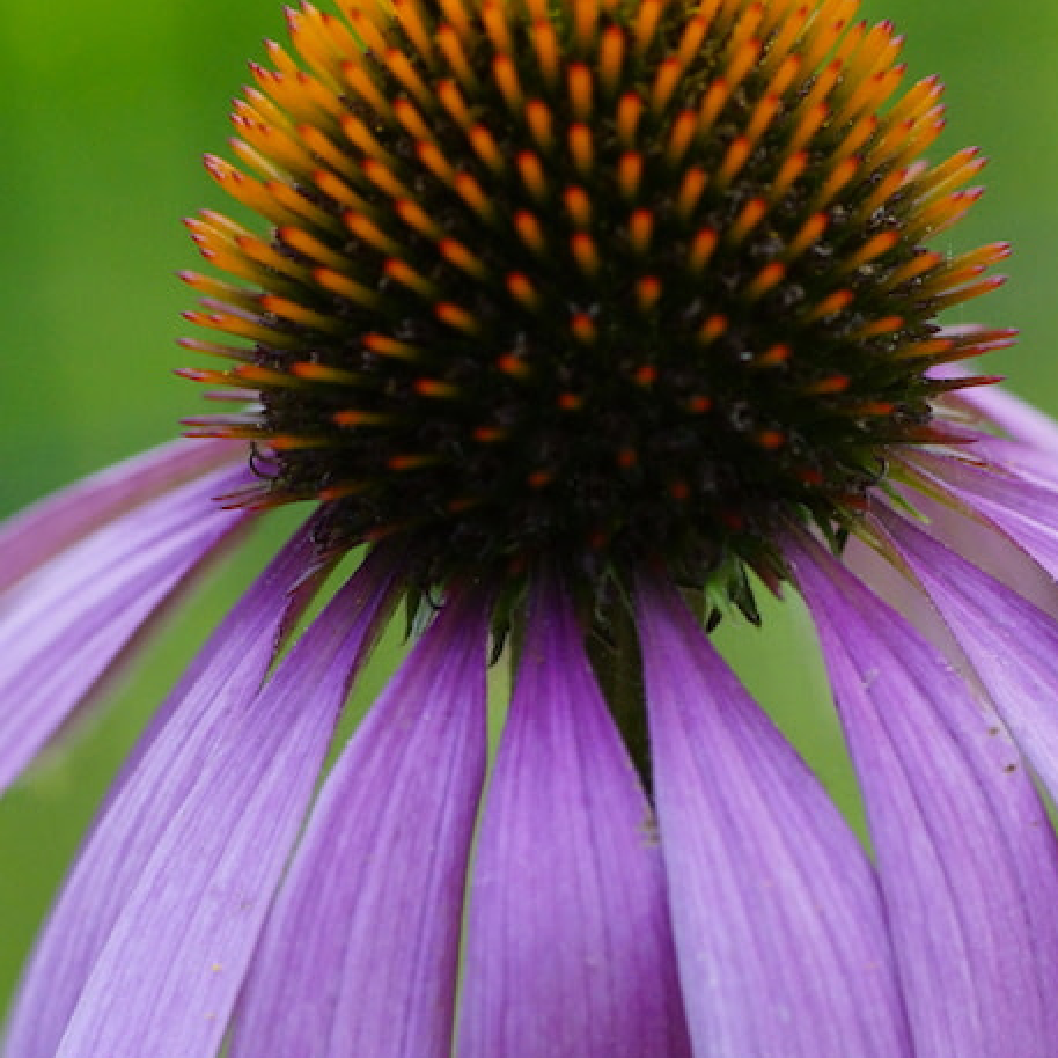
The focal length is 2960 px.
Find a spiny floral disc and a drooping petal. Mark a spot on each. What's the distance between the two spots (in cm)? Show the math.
Spiny floral disc: at (584, 230), depth: about 13.0 cm
Drooping petal: at (989, 1029), depth: about 11.3 cm
Difference in the image plane: about 3.6 cm
Depth difference = 13.0 - 11.3 = 1.7 cm
Distance = sqrt(difference in the image plane^2 + depth difference^2) = sqrt(3.6^2 + 1.7^2) = 4.0 cm
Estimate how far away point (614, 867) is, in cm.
11.5
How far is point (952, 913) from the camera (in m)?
0.12
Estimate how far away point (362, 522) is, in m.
0.13
